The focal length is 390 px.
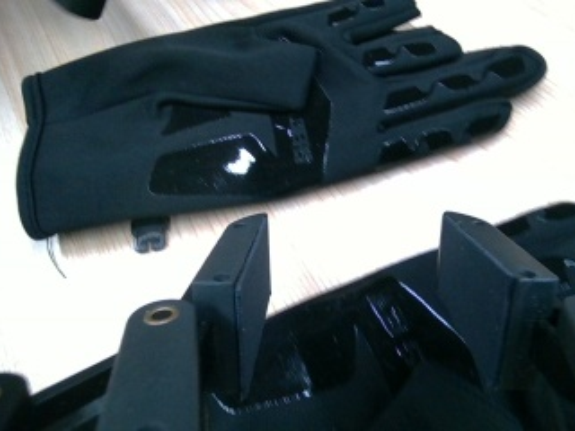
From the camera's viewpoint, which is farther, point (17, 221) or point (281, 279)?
point (17, 221)

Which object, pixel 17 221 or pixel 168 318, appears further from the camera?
pixel 17 221

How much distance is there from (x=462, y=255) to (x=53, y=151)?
15.2 centimetres

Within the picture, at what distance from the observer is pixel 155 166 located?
0.506 feet

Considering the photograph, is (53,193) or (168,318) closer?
(168,318)

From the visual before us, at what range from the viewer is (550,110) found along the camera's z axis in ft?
0.532

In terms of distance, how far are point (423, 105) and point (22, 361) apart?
0.173m

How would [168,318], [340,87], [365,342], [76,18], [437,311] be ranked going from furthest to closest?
[76,18] > [340,87] > [365,342] > [437,311] > [168,318]

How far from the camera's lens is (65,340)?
141mm

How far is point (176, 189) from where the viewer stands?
15.1 centimetres

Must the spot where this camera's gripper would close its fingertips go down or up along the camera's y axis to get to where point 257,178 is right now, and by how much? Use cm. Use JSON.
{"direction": "up", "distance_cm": 2.1}

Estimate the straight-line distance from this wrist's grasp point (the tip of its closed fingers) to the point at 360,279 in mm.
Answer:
24

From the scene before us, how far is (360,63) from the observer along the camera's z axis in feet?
0.544

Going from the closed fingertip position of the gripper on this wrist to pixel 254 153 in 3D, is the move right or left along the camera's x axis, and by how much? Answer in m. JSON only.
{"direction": "left", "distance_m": 0.031}

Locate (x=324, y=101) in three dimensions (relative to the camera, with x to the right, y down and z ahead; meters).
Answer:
(0.016, -0.047, 0.161)

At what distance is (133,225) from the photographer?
156mm

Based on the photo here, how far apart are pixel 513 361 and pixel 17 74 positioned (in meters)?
0.248

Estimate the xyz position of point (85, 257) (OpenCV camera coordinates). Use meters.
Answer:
(-0.076, 0.016, 0.155)

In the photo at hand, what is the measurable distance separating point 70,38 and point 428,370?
0.783 feet

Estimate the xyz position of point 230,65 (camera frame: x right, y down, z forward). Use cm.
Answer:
(-2.3, -6.2, 16.4)

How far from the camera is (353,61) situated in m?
0.165

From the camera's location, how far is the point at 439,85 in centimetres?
15.8

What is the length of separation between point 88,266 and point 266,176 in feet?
0.245

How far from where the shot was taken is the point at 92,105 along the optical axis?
0.170 meters

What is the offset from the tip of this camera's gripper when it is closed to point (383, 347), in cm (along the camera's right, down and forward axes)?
(0.8, 2.9, -0.7)

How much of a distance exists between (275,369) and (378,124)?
10.3 centimetres

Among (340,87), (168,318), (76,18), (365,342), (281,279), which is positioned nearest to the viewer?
(168,318)
